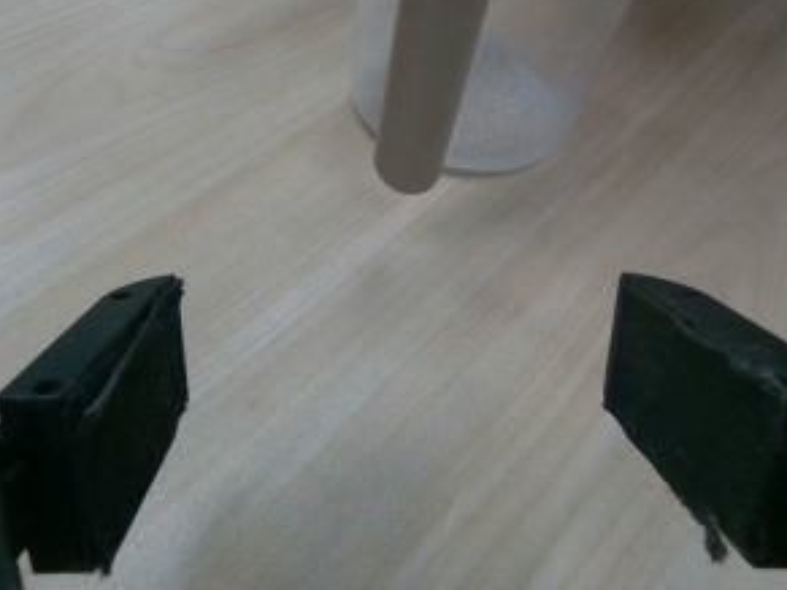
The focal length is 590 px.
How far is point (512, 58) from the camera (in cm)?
15.6
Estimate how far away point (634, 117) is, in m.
0.218
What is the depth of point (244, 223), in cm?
17.3
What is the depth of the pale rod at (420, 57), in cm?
13.1
